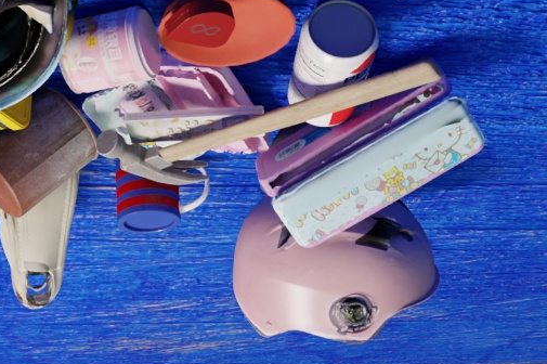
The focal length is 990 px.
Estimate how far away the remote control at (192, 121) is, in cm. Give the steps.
Edge pixels: (124, 124), (262, 113)
Actual span parallel to the image plane ≈ 13.7 cm
Apparent span = √((262 - 124)² + (124 - 113)²) = 138 px
Depth = focal length × actual span / apparent span = 990 × 13.7 / 138 = 98.3 cm
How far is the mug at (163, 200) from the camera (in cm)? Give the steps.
Edge pixels: (115, 196), (206, 197)
Actual span parallel to the image plane ≈ 10.7 cm
Apparent span = √((206 - 115)² + (197 - 196)²) = 91 px
Depth = focal length × actual span / apparent span = 990 × 10.7 / 91 = 116.4 cm
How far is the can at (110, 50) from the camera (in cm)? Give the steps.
Edge pixels: (59, 65), (158, 40)
Actual span parallel to the image plane ≈ 9.2 cm
Apparent span = √((158 - 59)² + (65 - 40)²) = 102 px
Depth = focal length × actual span / apparent span = 990 × 9.2 / 102 = 89.3 cm
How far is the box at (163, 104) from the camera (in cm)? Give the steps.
Edge pixels: (90, 95), (262, 112)
Actual span parallel to the image plane ≈ 18.0 cm
Apparent span = √((262 - 90)² + (112 - 95)²) = 173 px
Depth = focal length × actual span / apparent span = 990 × 18.0 / 173 = 103.0 cm
